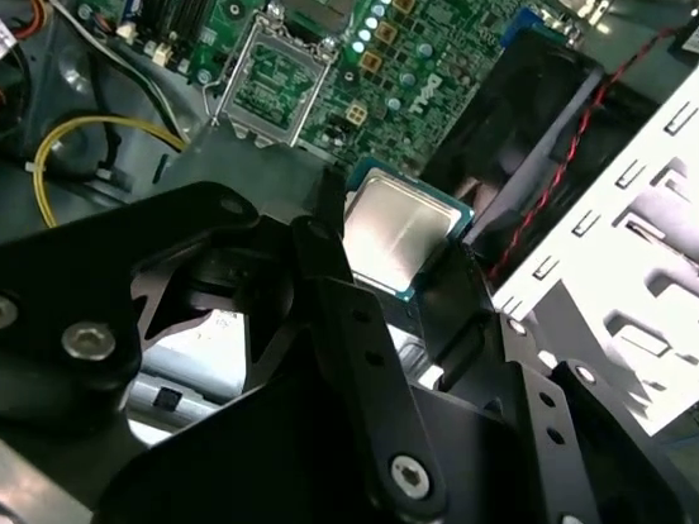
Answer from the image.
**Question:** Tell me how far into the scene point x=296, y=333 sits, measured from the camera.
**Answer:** 9 cm

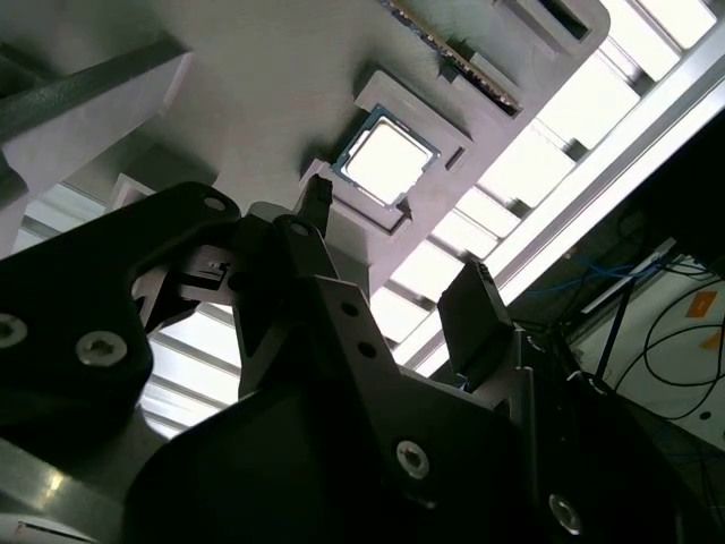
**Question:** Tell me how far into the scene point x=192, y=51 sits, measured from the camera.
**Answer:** 19 cm

